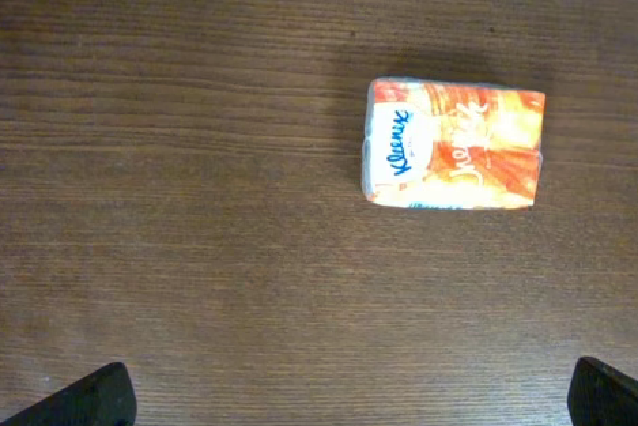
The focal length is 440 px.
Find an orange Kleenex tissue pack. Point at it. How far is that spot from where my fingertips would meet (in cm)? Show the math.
Where the fingertips would meet: pixel (350, 385), depth: about 9.5 cm
Orange Kleenex tissue pack: pixel (452, 146), depth: about 18.8 cm
Forward = object depth - fingertip depth = 18.8 - 9.5 = 9.3 cm
Right of the fingertips: about 4.2 cm
Down from the fingertips: about -6.9 cm
Total distance = sqrt(forward^2 + right^2 + down^2) = sqrt(9.3^2 + 4.2^2 + (-6.9)^2) = 12.3 cm
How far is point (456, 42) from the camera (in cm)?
21.0
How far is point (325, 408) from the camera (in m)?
0.222
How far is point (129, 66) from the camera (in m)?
0.202
